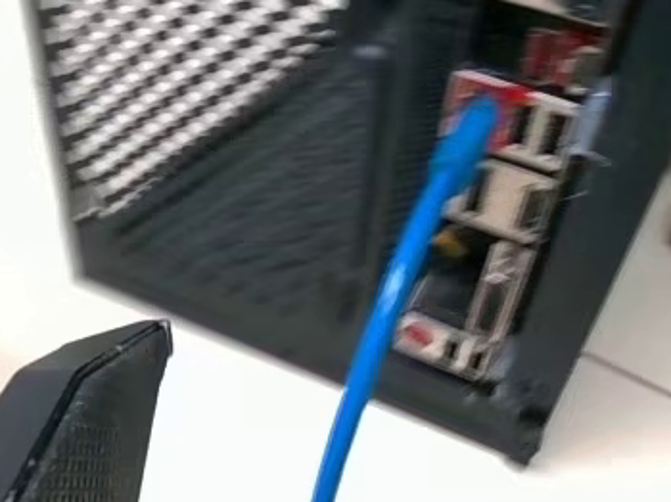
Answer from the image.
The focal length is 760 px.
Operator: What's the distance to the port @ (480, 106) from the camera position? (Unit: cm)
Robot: It's roughly 19.3cm from the lens.
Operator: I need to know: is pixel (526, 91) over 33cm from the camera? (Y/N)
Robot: N
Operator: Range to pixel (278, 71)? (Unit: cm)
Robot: Close to 21.4cm.
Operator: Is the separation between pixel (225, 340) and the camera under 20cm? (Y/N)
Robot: N
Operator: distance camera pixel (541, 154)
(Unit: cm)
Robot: Pixel (541, 154) sits about 19.5cm away.
